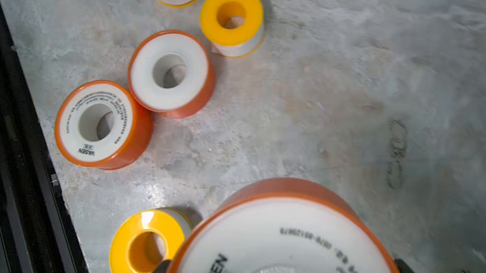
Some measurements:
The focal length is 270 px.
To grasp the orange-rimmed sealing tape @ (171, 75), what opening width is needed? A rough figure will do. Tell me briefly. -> 8 centimeters
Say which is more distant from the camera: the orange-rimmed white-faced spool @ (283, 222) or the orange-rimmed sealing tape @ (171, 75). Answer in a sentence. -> It would be the orange-rimmed sealing tape.
